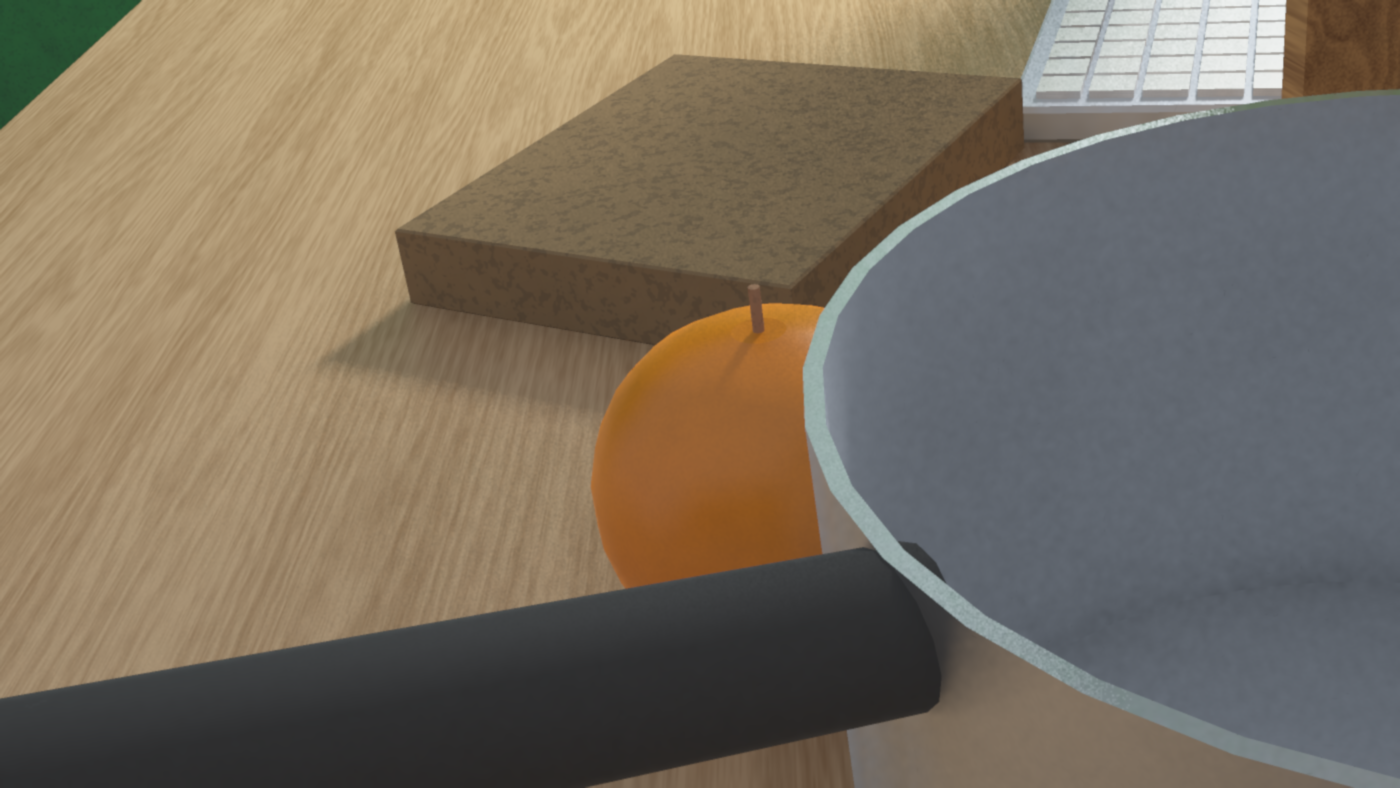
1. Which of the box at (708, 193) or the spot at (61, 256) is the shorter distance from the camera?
The box at (708, 193)
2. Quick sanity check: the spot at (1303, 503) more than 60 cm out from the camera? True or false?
False
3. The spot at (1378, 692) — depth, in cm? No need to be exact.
~34 cm
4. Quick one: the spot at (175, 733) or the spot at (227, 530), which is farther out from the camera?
The spot at (227, 530)
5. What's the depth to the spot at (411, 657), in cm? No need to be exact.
~19 cm
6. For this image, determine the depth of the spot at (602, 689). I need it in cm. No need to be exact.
~19 cm
